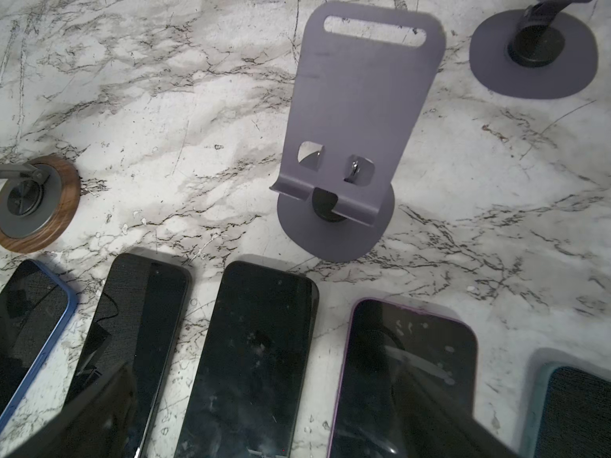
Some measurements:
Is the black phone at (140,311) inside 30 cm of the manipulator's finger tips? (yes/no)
yes
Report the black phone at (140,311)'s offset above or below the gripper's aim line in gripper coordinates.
down by 5.6 cm
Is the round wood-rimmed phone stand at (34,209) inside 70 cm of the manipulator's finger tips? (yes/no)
yes
